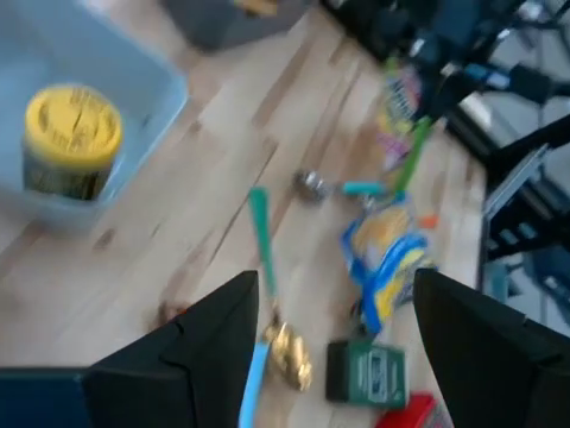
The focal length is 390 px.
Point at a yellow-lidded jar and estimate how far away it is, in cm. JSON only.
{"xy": [71, 136], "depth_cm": 21.1}
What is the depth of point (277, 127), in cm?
45.5
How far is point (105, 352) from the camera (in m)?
0.28
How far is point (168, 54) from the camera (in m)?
0.40
